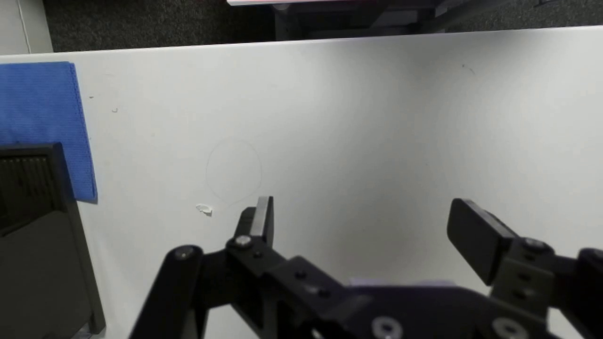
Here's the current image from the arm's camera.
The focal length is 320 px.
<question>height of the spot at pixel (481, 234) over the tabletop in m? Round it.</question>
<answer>0.31 m</answer>
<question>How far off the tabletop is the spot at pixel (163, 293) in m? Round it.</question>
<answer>0.36 m</answer>
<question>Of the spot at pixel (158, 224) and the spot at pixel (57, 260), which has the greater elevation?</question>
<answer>the spot at pixel (57, 260)</answer>
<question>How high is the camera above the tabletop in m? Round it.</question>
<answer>0.44 m</answer>
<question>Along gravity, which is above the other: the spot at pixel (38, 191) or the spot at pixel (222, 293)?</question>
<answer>the spot at pixel (222, 293)</answer>
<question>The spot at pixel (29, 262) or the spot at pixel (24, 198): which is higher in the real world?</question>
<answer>the spot at pixel (29, 262)</answer>
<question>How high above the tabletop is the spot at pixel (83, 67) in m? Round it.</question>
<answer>0.00 m</answer>
